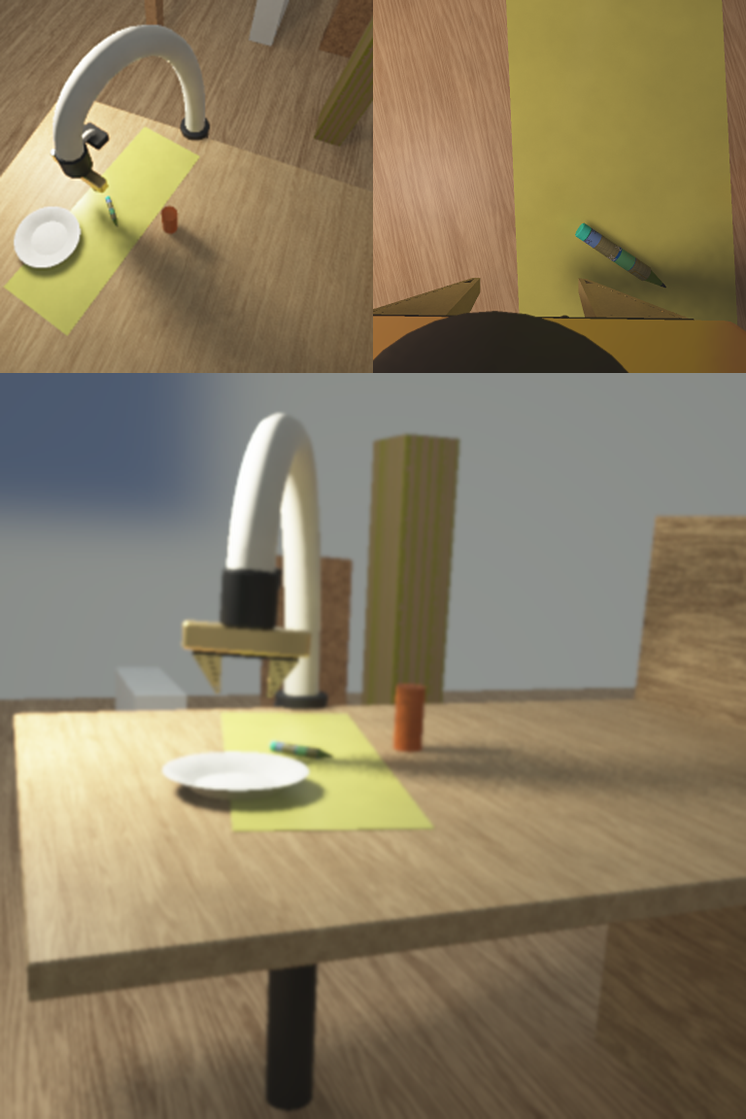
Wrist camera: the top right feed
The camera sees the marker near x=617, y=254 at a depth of 8 inches.
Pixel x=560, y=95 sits 8 inches from the camera.
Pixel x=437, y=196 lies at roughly 8 inches from the camera.
